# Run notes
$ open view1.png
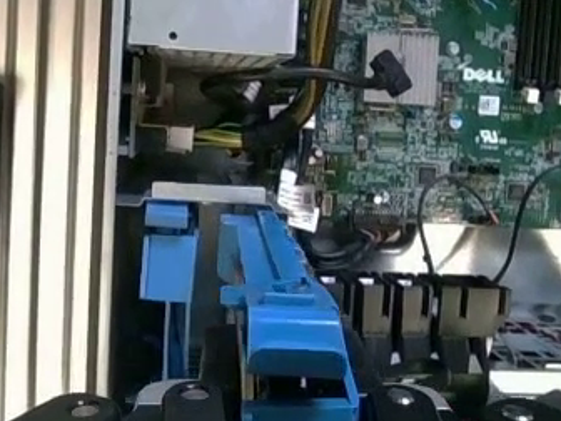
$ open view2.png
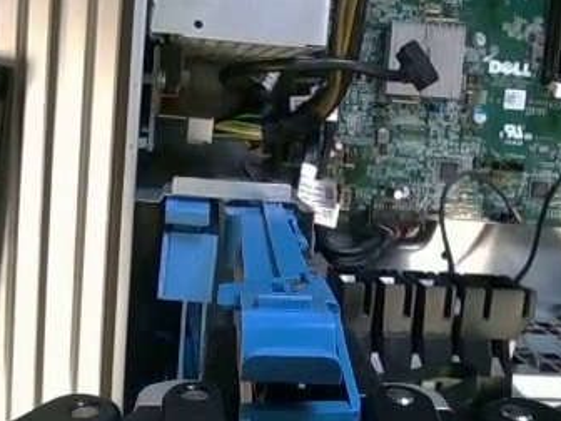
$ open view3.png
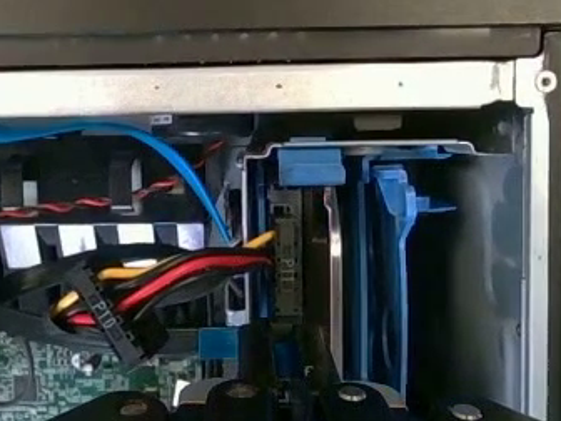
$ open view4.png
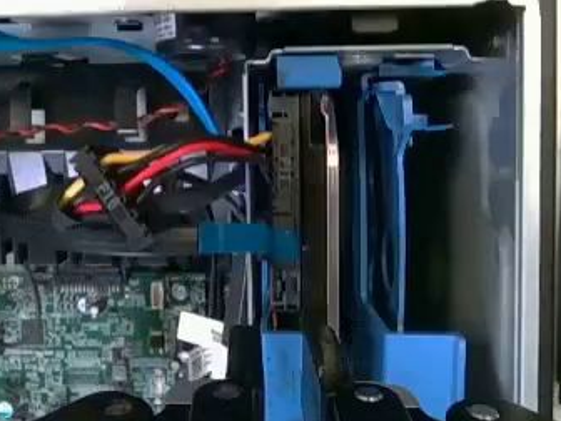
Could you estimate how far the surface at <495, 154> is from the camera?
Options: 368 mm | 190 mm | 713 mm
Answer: 190 mm
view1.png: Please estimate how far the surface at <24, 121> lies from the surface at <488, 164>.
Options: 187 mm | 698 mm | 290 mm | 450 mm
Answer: 290 mm
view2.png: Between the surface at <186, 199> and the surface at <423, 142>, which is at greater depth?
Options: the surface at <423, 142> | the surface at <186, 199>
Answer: the surface at <423, 142>
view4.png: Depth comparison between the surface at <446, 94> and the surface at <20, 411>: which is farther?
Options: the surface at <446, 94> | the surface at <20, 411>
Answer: the surface at <20, 411>
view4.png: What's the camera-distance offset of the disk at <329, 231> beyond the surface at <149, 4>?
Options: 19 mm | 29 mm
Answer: 29 mm
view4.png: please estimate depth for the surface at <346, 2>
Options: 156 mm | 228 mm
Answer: 156 mm
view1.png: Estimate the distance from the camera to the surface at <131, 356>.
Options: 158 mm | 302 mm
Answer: 302 mm
